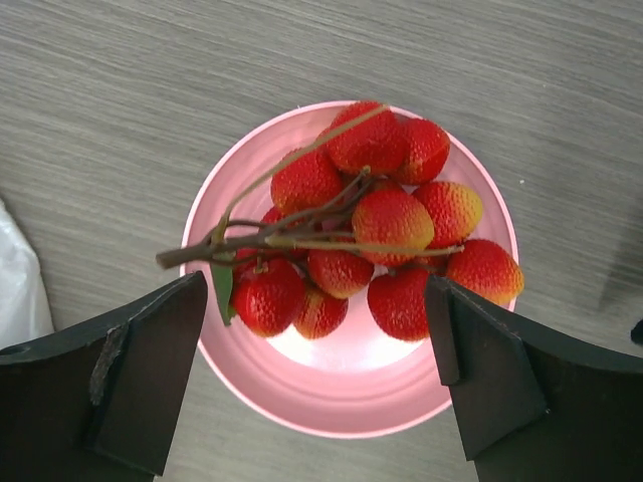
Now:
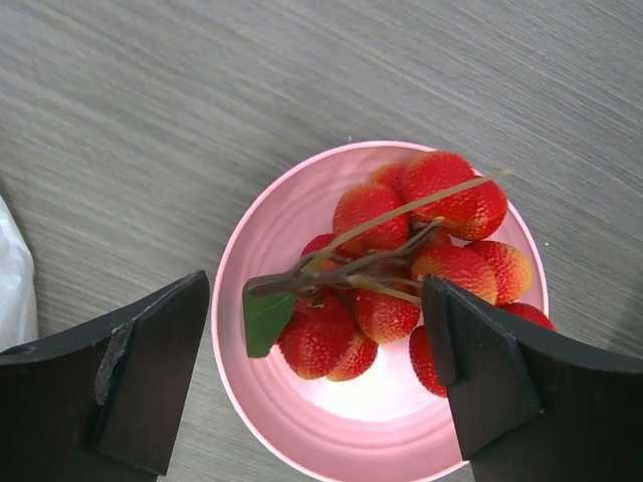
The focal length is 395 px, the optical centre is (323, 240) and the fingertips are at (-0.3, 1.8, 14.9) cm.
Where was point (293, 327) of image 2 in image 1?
[238, 292]
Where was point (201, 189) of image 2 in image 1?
[168, 178]
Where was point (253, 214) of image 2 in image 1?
[207, 191]
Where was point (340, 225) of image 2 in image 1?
[275, 190]
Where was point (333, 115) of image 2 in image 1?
[278, 87]
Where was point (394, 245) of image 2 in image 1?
[323, 202]
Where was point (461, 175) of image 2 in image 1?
[376, 121]
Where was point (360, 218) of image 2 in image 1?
[288, 181]
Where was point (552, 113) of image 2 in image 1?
[513, 42]
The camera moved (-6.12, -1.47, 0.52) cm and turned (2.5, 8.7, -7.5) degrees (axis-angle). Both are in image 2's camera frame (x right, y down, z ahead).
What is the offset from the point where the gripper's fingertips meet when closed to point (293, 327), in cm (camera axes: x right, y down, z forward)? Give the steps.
In image 1: (238, 292)
Lens distortion: small
With the camera's turn undone = (238, 292) rotated by (-2.5, -8.7, 7.5) degrees = (164, 296)
Shift in x = 164 − 293 = -129 px
Pixels from centre = 164 − 323 = -159 px
Depth = (focal length × move right − pixels from centre × move ahead) / shift = (395 × (-6.12) − (-159) × 0.52) / (-129) = (-2417.4 − (-82.68)) / (-129) = -2334.72 / (-129) = 18.1 cm
Right of the camera = (x − centre x) × depth / focal length = (293 − 323) × 18.1 / 395 = -1.4 cm
Down from the camera = (y − centre y) × depth / focal length = (327 − 240) × 18.1 / 395 = 4.0 cm
Offset = (right, down, depth) − fingertips = (-1.4, 4.0, 18.1) − (-0.3, 1.8, 14.9) = (-1.1, 2.2, 3.2) cm
Between the fingers? no
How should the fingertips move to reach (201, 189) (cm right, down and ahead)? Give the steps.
In image 1: (168, 178)
Lens distortion: small
With the camera's turn undone = (168, 178) rotated by (-2.5, -8.7, 7.5) degrees = (105, 167)
Shift in x = 105 − 201 = -96 px
Pixels from centre = 105 − 323 = -218 px
Depth = (focal length × move right − pixels from centre × move ahead) / shift = (395 × (-6.12) − (-218) × 0.52) / (-96) = (-2417.4 − (-113.36)) / (-96) = -2304.04 / (-96) = 24.0 cm
Right of the camera = (x − centre x) × depth / focal length = (201 − 323) × 24.0 / 395 = -7.4 cm
Down from the camera = (y − centre y) × depth / focal length = (189 − 240) × 24.0 / 395 = -3.1 cm
Offset = (right, down, depth) − fingertips = (-7.4, -3.1, 24.0) − (-0.3, 1.8, 14.9) = (-7.1, -4.9, 9.1) cm
Between the fingers? no
